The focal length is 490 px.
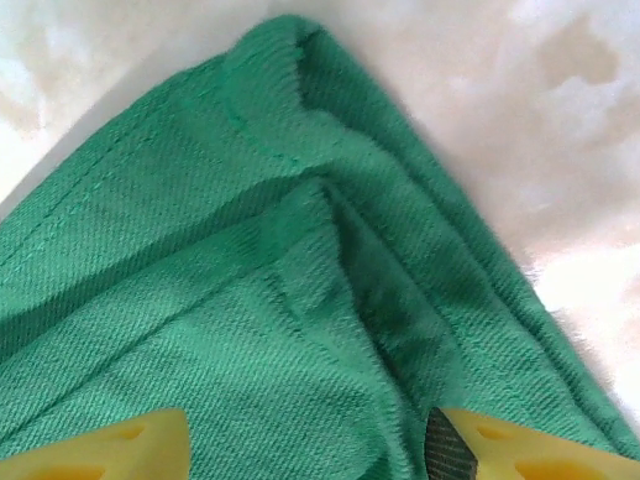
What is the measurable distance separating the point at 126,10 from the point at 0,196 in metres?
0.06

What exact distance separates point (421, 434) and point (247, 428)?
0.138 feet

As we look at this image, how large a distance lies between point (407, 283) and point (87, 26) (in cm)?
8.5

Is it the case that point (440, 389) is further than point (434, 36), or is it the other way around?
point (440, 389)

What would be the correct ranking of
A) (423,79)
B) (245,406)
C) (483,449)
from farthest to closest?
(245,406)
(423,79)
(483,449)

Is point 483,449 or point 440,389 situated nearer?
point 483,449

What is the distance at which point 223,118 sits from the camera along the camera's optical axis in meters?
0.10

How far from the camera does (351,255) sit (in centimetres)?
10.3

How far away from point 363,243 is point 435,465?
0.04 metres

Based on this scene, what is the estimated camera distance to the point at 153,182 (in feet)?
0.35

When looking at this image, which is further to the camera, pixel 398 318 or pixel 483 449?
pixel 398 318

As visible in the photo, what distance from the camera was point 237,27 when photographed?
0.09 m

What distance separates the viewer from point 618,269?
4.08 inches

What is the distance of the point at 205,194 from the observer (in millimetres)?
106

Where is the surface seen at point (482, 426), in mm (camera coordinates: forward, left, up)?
(81, -27, -31)

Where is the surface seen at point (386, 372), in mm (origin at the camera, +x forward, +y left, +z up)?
(105, -14, -29)

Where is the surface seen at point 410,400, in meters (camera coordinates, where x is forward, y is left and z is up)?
(0.110, -0.021, -0.036)

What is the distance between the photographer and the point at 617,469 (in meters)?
0.07

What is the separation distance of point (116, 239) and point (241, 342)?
3.9 centimetres

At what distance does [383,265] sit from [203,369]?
2.00 inches

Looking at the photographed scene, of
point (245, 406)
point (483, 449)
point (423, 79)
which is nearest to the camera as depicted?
point (483, 449)

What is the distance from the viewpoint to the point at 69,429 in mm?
122

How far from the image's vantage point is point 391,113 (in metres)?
0.09
